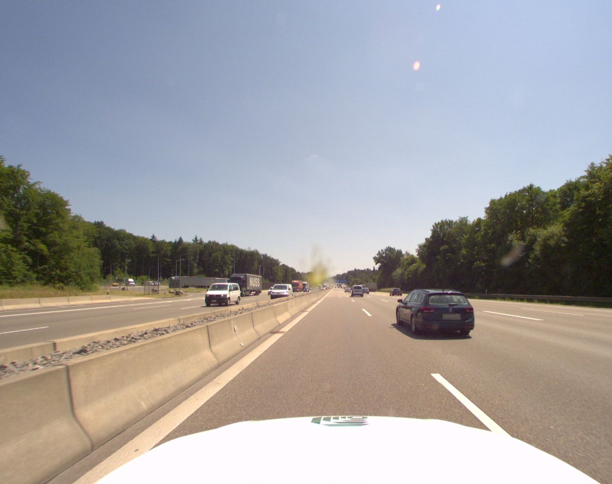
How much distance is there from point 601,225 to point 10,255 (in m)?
80.5

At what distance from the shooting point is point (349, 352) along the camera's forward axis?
7792 mm

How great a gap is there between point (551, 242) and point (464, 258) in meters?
30.5

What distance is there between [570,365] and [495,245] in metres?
55.1

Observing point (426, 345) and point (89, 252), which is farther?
point (89, 252)

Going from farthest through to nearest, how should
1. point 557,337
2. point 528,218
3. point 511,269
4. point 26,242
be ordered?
point 26,242 > point 528,218 > point 511,269 > point 557,337

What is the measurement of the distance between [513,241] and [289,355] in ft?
154

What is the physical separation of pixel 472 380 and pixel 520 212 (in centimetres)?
4949

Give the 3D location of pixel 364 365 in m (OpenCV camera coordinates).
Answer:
(1.15, 2.39, 6.45)

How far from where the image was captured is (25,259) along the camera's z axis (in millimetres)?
70487

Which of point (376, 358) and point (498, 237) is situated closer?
point (376, 358)

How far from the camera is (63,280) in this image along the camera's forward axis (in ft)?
209

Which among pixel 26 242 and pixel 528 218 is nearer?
pixel 528 218

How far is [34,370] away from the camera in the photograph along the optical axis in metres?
3.68

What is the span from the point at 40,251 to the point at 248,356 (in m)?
87.3

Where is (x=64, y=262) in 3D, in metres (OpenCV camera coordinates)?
(-42.51, 4.02, 65.49)

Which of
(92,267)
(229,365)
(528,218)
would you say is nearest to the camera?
(229,365)

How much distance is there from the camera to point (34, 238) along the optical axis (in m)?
77.1

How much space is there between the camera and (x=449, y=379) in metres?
5.32

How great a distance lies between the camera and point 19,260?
61784 millimetres

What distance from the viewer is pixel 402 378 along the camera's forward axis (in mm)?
5441

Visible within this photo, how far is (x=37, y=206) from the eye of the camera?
258 feet

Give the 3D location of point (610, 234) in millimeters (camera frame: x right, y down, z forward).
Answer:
(25535, -604, 27201)
